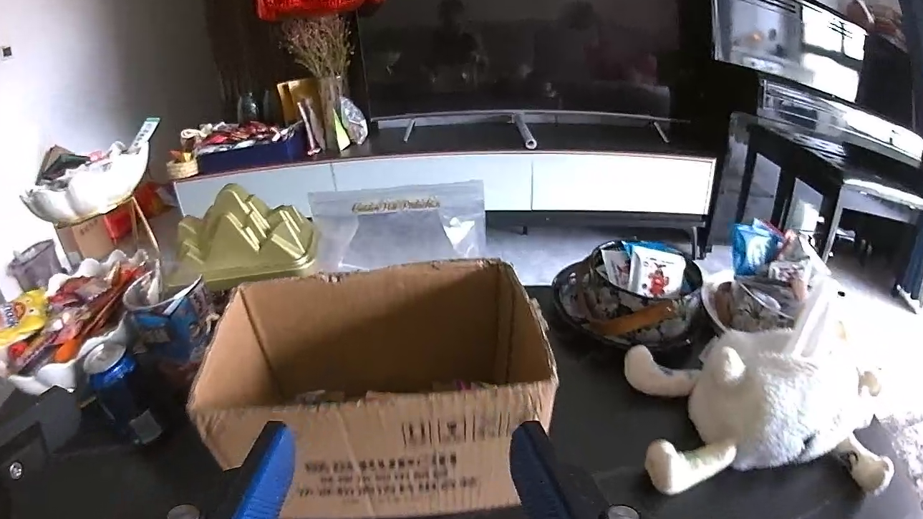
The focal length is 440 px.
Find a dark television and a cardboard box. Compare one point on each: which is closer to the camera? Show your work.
Dark television: pixel (485, 18), depth ≈ 126.5 cm
Cardboard box: pixel (389, 341), depth ≈ 40.6 cm
Comparison: 40.6 < 126.5
Answer: cardboard box
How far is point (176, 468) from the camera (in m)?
0.391
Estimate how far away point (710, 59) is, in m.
1.068
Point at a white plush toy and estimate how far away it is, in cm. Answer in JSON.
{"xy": [772, 396], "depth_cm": 27.0}
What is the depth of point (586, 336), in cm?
49.8
